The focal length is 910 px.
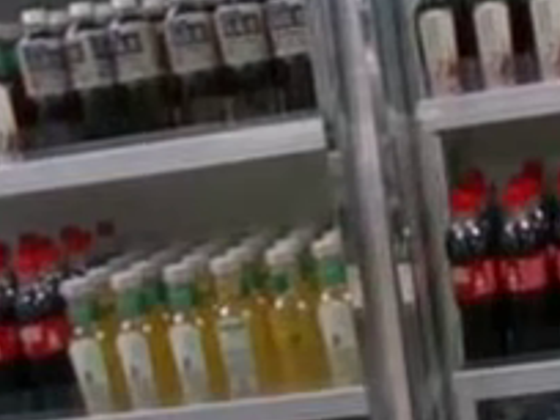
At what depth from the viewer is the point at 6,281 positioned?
4.636 feet

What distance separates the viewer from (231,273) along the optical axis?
1.28 m

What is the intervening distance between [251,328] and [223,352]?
5.2 cm

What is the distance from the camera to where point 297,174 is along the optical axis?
1.57 meters

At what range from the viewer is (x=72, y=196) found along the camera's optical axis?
1.69 metres

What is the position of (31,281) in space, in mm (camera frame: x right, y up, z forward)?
(-333, -103, 1384)

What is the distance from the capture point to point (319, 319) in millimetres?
1239

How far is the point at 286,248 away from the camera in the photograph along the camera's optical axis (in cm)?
127.2

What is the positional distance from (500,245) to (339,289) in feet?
0.75

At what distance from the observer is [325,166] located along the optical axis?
1.57m

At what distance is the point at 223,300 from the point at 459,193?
355mm

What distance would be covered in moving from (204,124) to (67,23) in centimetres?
25.5

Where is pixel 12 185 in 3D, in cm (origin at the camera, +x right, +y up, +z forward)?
(-34.9, 2.9, 136.9)

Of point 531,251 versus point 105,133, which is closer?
point 531,251

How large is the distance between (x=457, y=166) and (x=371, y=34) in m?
0.43

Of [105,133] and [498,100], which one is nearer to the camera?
[498,100]

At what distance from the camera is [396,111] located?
1159 mm

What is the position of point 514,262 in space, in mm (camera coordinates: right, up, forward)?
(301, -65, 1149)

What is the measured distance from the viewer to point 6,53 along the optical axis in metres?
1.41

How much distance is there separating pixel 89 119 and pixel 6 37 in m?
0.16
